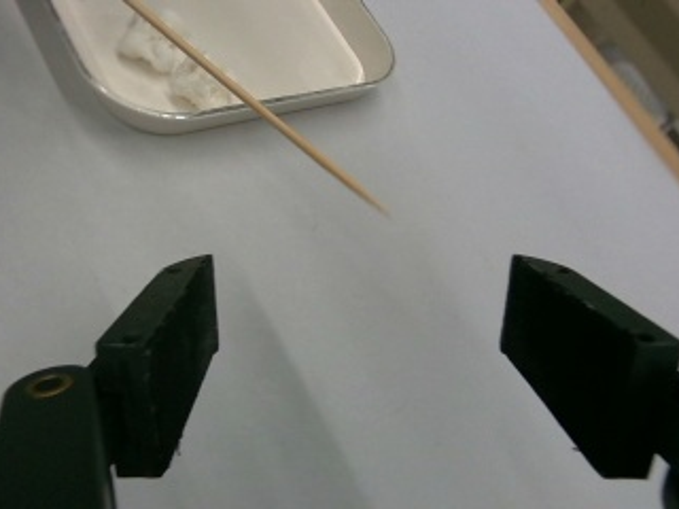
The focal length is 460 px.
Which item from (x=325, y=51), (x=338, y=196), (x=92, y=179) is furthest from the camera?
(x=325, y=51)

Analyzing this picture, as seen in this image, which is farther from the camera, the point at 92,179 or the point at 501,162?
the point at 501,162

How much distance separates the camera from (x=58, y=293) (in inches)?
5.29

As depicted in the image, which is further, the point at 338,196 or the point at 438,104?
the point at 438,104

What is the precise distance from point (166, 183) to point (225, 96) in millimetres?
45

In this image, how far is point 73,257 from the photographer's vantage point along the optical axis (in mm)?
141

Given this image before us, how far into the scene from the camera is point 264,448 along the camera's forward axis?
0.142 meters

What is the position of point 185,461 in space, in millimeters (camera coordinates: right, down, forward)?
(-45, 60, 131)

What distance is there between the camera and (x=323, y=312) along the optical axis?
173 millimetres

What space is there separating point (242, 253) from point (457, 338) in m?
0.096

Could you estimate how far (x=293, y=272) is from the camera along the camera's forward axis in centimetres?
17.4

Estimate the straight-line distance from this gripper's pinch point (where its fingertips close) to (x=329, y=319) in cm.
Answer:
6.2

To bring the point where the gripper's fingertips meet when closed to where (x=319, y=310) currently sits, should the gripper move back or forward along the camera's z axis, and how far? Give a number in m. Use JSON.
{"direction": "forward", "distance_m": 0.060}

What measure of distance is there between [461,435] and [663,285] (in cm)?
19.4

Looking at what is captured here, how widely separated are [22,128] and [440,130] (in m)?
0.195

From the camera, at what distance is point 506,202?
253 millimetres

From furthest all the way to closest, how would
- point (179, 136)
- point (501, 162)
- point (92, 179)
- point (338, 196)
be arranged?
1. point (501, 162)
2. point (338, 196)
3. point (179, 136)
4. point (92, 179)

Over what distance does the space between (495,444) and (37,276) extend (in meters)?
0.173

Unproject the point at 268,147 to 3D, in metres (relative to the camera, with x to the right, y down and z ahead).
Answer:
(-0.031, -0.046, 0.196)

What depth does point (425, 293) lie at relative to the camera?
0.654 feet

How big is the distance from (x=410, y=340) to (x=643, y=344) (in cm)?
12.0

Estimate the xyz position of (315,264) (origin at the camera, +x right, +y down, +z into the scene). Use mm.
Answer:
(-10, 4, 181)

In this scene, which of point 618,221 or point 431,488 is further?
point 618,221

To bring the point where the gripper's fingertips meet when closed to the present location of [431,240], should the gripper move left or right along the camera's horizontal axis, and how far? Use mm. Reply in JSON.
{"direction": "right", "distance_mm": 39}

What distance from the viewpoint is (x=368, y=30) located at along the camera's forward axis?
240mm

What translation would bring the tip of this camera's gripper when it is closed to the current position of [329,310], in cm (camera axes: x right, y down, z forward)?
(-0.8, 1.3, 6.2)

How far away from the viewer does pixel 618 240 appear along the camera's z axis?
0.287 m
